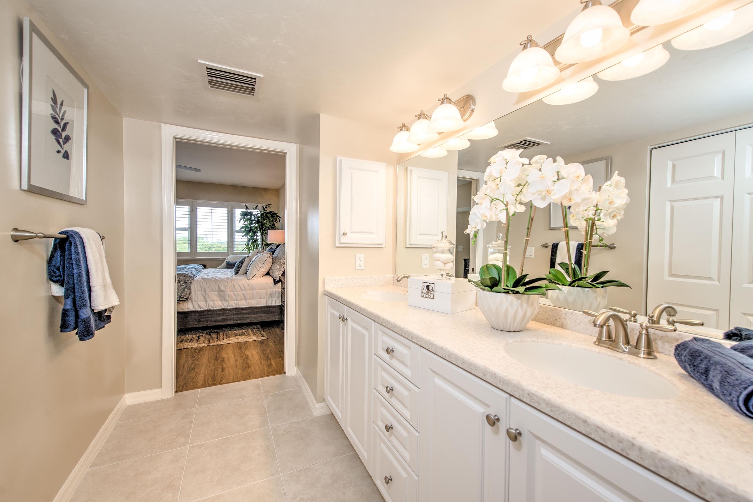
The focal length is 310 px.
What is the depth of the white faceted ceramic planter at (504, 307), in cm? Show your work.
Edge pixels: (477, 304), (538, 310)
Physical size ~ 22.9 cm
Size in the image = sqrt((538 - 477)**2 + (310 - 304)**2) = 61 px
Distance = focal length * physical size / size in the image = 310 * 22.9 / 61 = 116.4 cm
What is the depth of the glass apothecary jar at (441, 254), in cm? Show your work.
Edge pixels: (441, 232), (446, 277)
Physical size ~ 28.7 cm
Size in the image = sqrt((446 - 441)**2 + (277 - 232)**2) = 45 px
Distance = focal length * physical size / size in the image = 310 * 28.7 / 45 = 197.7 cm
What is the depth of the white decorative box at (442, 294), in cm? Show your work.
Edge pixels: (408, 290), (475, 298)
Physical size ~ 34.0 cm
Size in the image = sqrt((475 - 408)**2 + (298 - 290)**2) = 67 px
Distance = focal length * physical size / size in the image = 310 * 34.0 / 67 = 157.3 cm
